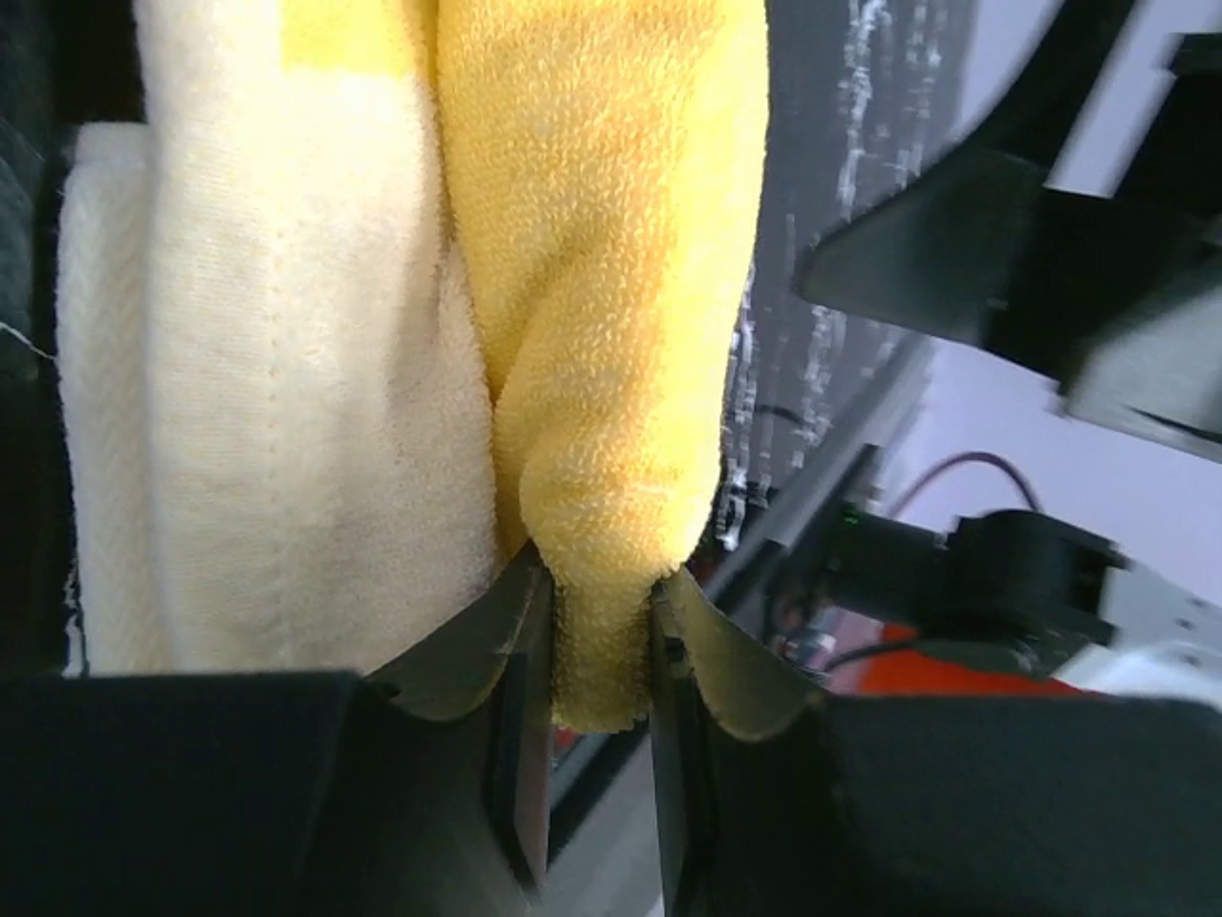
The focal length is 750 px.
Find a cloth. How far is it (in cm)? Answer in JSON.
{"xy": [350, 415], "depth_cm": 12.2}
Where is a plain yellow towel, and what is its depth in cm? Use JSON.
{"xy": [604, 123], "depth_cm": 11.0}
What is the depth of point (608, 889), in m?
0.302
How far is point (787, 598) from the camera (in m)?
0.410
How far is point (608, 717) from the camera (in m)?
0.128
